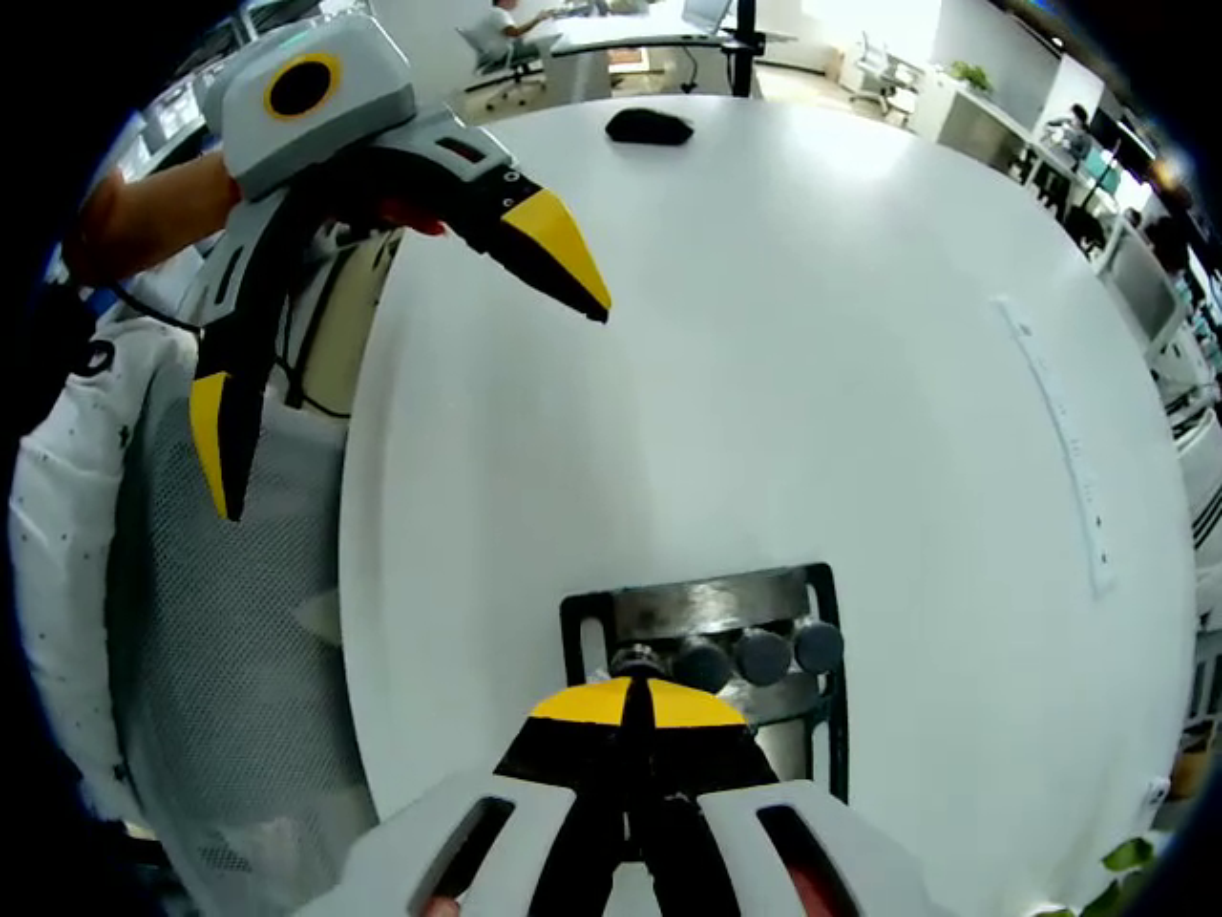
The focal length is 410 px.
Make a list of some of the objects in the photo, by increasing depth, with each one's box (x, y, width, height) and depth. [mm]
1. dark grey cylinder: [735, 629, 57, 57]; 124 mm
2. dark grey cylinder: [670, 636, 61, 57]; 124 mm
3. dark grey cylinder: [794, 621, 50, 53]; 124 mm
4. dark grey cylinder: [609, 644, 57, 34]; 130 mm

